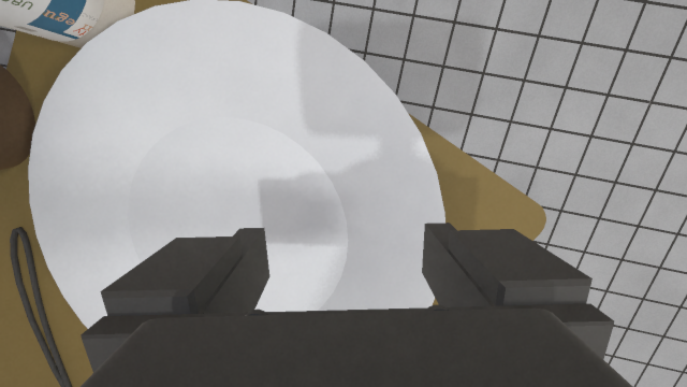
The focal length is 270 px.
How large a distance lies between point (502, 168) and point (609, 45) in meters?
0.066

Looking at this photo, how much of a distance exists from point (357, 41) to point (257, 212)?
0.100m

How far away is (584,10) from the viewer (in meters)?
0.115

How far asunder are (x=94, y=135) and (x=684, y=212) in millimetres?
296

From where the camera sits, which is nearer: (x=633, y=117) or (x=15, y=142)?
(x=633, y=117)

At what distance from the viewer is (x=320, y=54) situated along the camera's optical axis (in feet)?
0.376

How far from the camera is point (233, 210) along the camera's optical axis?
14.6cm

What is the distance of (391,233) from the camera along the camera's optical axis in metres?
0.133

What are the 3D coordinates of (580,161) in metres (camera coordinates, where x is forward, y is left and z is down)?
(0.129, -0.114, -0.015)

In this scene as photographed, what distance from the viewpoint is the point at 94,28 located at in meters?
0.122

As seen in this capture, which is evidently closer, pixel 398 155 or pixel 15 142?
pixel 398 155

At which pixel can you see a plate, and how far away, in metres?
[232,158], 0.140 metres

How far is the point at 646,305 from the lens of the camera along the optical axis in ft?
0.464

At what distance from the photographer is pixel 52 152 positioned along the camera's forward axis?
0.139 m

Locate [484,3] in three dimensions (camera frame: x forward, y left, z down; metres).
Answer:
(0.118, -0.063, -0.084)

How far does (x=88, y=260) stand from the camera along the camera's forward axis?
15.5 cm

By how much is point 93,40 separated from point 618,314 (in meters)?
0.297
